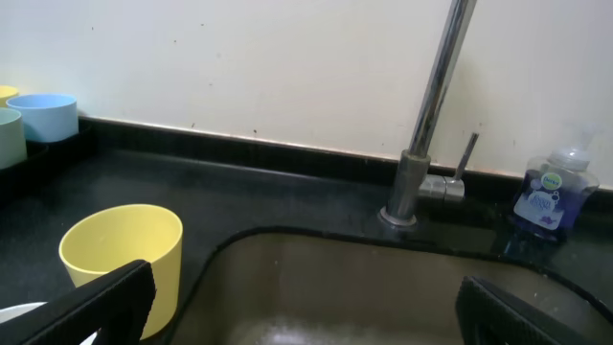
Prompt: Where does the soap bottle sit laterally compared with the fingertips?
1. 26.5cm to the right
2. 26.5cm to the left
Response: 1

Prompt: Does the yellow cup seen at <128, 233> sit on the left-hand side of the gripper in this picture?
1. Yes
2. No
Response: 1

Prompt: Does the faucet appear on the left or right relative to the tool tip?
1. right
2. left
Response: 1

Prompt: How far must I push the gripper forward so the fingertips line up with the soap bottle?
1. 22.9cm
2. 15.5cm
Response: 1

